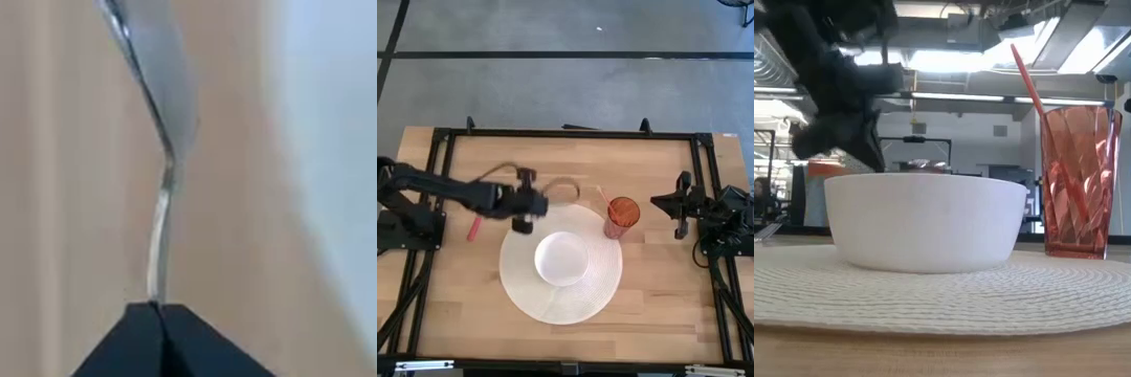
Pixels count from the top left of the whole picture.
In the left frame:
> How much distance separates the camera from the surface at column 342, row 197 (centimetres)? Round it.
around 20 cm
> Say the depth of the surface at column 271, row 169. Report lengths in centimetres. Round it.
around 21 cm
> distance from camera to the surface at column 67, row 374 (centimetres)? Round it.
around 25 cm
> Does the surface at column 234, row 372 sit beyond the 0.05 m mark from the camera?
yes
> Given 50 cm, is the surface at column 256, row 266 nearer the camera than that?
yes
